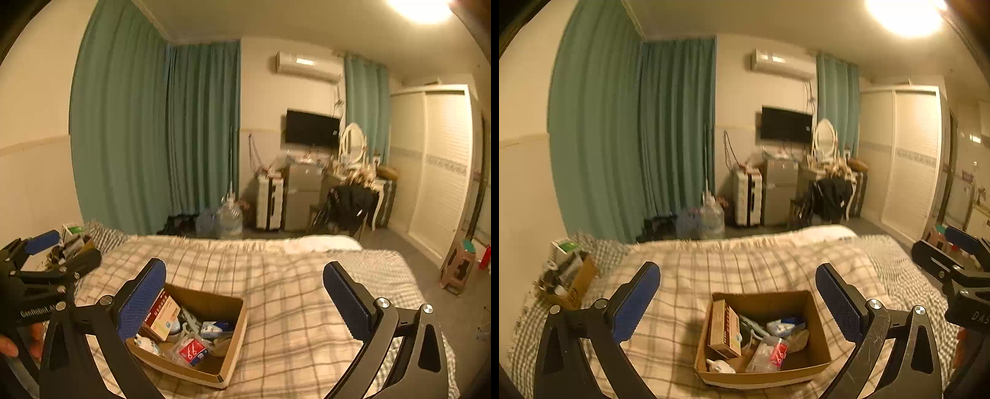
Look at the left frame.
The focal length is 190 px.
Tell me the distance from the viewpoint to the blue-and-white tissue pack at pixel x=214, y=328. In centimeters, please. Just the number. 33.3
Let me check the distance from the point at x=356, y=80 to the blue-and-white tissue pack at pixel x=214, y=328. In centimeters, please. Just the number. 300.3
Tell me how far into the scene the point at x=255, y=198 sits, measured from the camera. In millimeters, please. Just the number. 2333
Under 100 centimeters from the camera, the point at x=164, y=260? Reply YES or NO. YES
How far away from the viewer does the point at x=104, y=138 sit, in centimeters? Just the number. 97.5
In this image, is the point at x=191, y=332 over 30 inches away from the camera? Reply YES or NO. NO
